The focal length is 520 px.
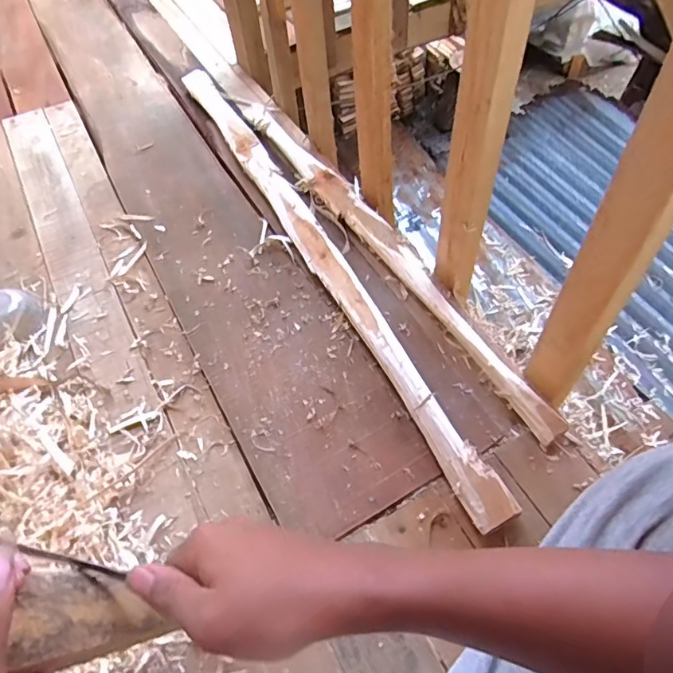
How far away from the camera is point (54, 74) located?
116.2cm

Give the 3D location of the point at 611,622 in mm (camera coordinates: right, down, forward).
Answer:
(146, 152, 277)

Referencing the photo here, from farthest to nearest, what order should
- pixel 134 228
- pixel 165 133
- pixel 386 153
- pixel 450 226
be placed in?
1. pixel 165 133
2. pixel 134 228
3. pixel 386 153
4. pixel 450 226

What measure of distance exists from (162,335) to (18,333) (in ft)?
0.671

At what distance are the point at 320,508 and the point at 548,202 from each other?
1201 mm

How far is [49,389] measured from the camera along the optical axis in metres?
0.682

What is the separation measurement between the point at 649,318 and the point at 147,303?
3.912ft

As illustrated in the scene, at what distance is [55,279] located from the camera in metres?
0.807

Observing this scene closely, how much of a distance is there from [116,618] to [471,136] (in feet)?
1.734

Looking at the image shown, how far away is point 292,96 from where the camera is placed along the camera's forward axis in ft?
3.263

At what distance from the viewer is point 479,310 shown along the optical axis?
1.255 meters

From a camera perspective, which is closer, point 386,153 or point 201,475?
point 201,475

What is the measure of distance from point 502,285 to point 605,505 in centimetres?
95.7

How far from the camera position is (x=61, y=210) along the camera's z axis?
2.945ft

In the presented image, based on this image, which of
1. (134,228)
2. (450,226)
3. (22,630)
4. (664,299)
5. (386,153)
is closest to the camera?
(22,630)

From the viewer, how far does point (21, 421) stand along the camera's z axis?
627 mm

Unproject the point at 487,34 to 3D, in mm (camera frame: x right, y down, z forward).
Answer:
(137, -275, 473)

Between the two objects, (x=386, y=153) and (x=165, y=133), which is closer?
(x=386, y=153)

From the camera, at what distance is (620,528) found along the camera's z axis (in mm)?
377

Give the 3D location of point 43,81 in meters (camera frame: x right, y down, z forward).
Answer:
(-0.654, -0.569, 1.156)

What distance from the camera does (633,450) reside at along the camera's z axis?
1099 millimetres

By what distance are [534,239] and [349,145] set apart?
702 millimetres

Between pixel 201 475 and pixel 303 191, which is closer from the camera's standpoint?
pixel 201 475
